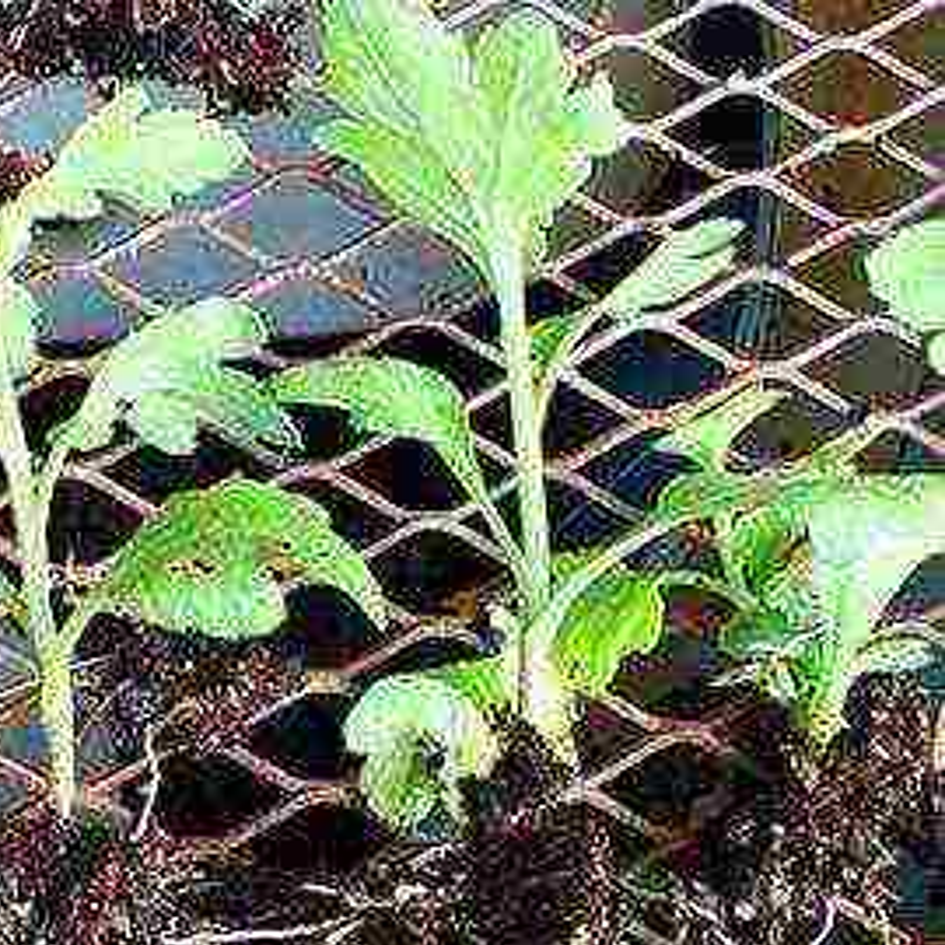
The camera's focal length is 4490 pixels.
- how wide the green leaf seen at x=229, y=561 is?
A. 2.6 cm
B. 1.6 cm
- B. 1.6 cm
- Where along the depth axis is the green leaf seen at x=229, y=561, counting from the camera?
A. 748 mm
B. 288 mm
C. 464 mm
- C. 464 mm
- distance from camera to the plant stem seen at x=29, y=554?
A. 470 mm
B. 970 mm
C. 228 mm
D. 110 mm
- A. 470 mm
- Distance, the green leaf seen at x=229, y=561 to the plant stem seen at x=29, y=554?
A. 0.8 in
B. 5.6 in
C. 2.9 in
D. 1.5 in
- A. 0.8 in
